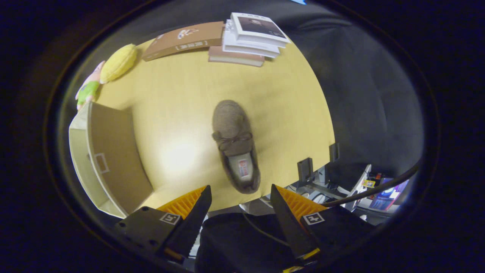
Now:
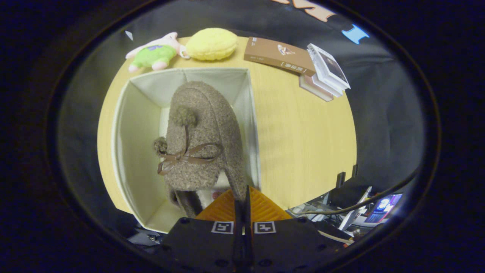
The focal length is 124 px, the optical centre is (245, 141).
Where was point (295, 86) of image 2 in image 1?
[202, 63]
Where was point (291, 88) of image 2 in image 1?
[197, 67]
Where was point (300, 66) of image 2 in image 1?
[198, 41]
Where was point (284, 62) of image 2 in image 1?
[178, 45]
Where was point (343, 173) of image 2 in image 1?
[308, 159]
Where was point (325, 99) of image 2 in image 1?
[255, 65]
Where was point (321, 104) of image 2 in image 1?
[246, 73]
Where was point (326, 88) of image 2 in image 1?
[247, 50]
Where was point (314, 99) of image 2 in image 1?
[232, 70]
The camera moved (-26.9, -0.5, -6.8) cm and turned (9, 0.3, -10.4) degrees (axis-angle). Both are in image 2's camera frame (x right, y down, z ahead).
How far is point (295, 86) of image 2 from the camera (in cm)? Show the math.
Match in image 1: (202, 63)
Lens distortion: too large to triangulate
Estimated depth ≈ 38.9 cm
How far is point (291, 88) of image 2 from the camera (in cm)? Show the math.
Match in image 1: (197, 67)
Lens distortion: too large to triangulate
Estimated depth ≈ 38.2 cm
